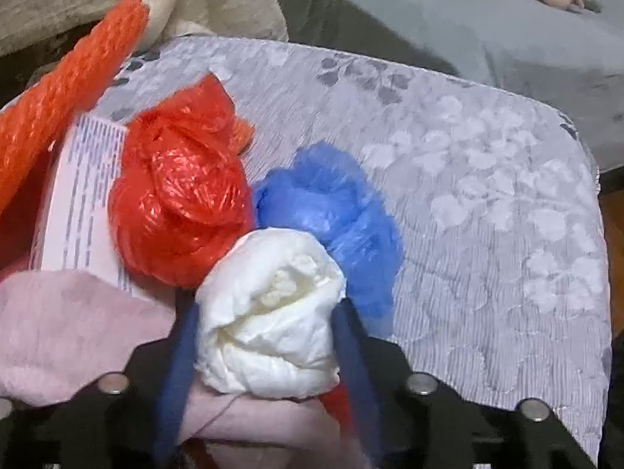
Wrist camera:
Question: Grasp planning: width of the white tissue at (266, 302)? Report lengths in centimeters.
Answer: Around 3.8 centimeters, I'd say.

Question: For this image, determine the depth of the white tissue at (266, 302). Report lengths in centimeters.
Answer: Maybe 11.2 centimeters.

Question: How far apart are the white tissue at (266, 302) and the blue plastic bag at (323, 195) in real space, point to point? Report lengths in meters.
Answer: Looks like 0.072 meters.

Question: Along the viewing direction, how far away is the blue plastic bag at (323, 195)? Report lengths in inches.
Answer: About 6.7 inches from the camera.

